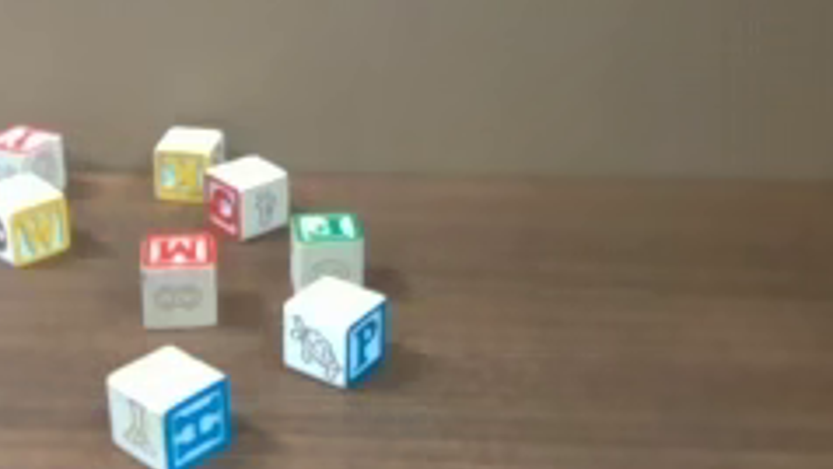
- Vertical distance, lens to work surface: 262 mm
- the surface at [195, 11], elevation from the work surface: 90 mm
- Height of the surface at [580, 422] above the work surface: 0 mm
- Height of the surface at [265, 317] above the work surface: 0 mm
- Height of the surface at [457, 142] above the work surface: 18 mm
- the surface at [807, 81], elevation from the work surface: 59 mm
